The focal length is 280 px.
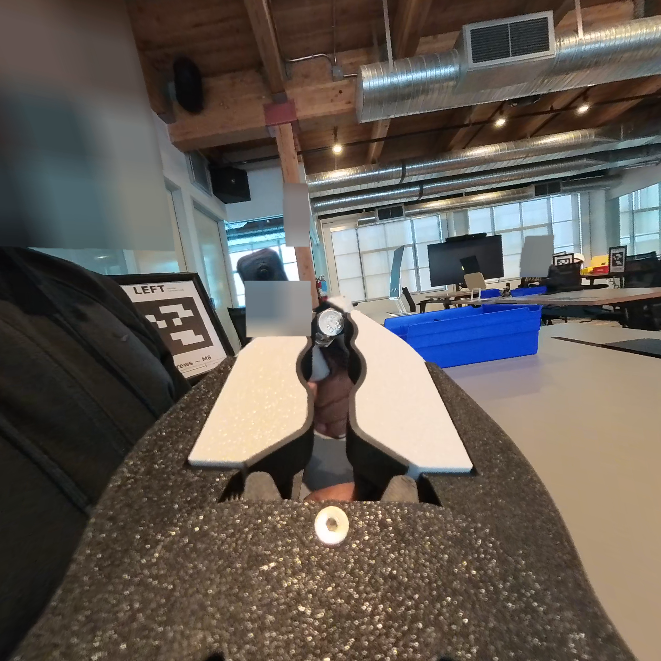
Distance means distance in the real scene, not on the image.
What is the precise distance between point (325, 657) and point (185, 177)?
13.245ft

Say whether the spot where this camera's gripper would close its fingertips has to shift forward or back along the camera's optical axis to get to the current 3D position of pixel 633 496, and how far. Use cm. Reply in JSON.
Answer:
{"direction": "forward", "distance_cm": 6.4}

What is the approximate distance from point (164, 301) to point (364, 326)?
751 mm

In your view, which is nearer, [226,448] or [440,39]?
[226,448]

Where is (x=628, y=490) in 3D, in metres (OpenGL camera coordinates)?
(0.228, -0.122, -0.212)

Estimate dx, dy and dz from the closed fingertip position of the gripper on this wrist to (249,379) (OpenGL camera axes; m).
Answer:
(-0.024, -0.026, 0.059)

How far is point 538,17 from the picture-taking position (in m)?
2.133

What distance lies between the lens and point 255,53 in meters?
2.716

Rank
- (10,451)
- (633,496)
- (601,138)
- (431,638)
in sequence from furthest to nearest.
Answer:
1. (601,138)
2. (633,496)
3. (10,451)
4. (431,638)

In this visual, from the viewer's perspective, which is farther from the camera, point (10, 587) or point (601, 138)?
point (601, 138)

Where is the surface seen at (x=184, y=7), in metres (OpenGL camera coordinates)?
(-1.175, 2.588, -2.224)

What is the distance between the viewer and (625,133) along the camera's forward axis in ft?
14.474

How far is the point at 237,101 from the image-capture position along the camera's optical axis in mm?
2939

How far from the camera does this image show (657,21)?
224.6 cm

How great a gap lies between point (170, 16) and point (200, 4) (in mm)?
275

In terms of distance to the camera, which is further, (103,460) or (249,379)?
(103,460)

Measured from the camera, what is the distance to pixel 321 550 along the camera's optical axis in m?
0.045

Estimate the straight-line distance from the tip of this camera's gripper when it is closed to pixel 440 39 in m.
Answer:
4.138

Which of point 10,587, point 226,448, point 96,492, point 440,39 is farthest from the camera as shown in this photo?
point 440,39

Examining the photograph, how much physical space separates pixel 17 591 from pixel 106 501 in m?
0.140

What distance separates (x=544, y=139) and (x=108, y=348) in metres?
6.358

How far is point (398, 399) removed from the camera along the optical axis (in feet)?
0.255

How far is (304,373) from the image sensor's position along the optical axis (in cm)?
10.3

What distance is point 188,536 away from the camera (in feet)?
0.153

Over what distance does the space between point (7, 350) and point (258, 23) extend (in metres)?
3.027

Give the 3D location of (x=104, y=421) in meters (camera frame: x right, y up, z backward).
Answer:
(-0.157, -0.063, -0.192)

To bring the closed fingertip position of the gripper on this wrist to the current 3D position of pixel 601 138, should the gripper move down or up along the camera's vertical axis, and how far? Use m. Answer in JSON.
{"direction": "up", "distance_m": 3.060}
